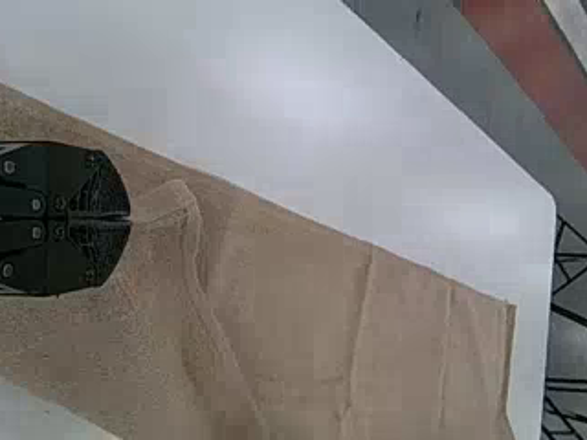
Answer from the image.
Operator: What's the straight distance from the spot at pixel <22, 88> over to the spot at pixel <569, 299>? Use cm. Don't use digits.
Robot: three hundred eighty-two centimetres
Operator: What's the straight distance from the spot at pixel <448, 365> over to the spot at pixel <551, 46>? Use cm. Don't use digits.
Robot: three hundred sixty-four centimetres
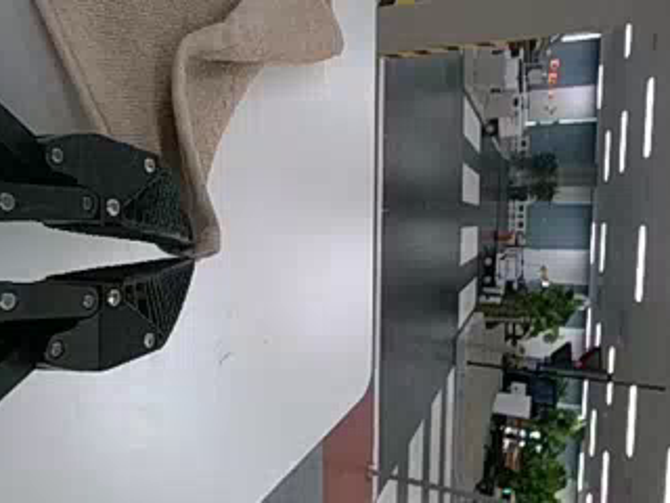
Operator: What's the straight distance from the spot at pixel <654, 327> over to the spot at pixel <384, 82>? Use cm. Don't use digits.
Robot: six hundred seven centimetres
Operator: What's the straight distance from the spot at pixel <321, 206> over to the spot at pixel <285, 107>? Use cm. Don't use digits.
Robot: eleven centimetres
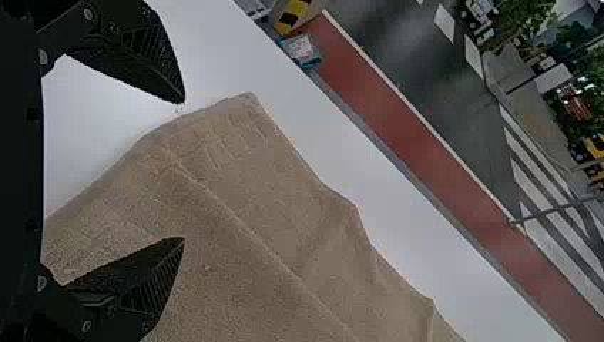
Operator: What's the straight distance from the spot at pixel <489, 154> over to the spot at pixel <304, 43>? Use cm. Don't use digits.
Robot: three hundred eight centimetres
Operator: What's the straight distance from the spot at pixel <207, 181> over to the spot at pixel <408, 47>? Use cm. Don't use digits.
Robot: four hundred twenty-two centimetres
